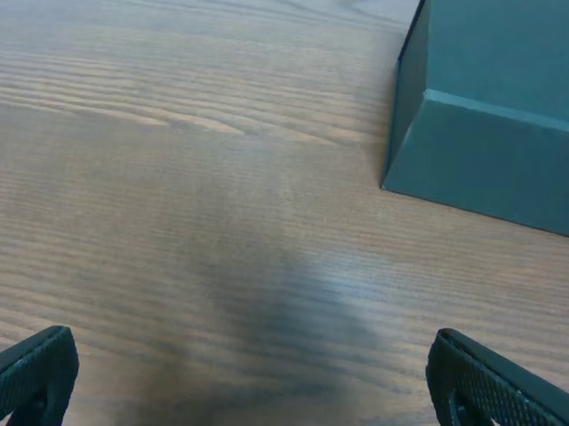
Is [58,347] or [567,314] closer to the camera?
[58,347]

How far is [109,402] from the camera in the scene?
0.178 meters

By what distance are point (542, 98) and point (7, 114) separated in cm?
37.1

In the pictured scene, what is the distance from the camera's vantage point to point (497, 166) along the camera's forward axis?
0.246 m

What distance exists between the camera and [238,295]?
221 mm

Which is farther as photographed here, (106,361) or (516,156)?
(516,156)

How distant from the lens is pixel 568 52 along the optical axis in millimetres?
264

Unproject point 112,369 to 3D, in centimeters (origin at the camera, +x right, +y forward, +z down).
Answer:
(-8.8, 18.7, 8.0)

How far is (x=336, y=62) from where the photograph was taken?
381 mm

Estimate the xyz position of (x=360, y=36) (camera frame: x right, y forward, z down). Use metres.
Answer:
(0.080, 0.418, -0.189)

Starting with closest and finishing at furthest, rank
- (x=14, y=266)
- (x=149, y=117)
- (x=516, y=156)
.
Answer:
(x=14, y=266) → (x=516, y=156) → (x=149, y=117)

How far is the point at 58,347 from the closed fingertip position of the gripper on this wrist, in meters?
0.044

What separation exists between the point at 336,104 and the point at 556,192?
0.564 ft

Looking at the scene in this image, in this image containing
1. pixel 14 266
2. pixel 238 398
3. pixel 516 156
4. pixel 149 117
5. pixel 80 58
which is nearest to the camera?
pixel 238 398

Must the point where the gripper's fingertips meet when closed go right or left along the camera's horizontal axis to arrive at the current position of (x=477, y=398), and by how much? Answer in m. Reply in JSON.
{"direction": "right", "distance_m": 0.048}

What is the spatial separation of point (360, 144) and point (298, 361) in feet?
0.587

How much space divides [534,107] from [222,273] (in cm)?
19.9

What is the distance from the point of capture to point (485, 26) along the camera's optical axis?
0.276 meters

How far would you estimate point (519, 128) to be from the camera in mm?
224

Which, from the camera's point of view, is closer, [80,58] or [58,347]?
[58,347]

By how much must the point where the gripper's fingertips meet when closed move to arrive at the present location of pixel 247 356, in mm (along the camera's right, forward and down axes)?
(-10, 106, 42)

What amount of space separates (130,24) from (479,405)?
17.16 inches

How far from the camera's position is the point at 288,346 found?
0.208 meters

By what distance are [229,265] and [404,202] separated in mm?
133

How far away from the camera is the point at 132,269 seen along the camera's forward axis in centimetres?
22.2

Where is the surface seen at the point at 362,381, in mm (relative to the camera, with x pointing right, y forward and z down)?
(39, 202, 87)

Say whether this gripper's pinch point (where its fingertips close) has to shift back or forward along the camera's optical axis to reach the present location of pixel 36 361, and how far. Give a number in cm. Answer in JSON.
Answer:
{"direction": "back", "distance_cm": 1.9}
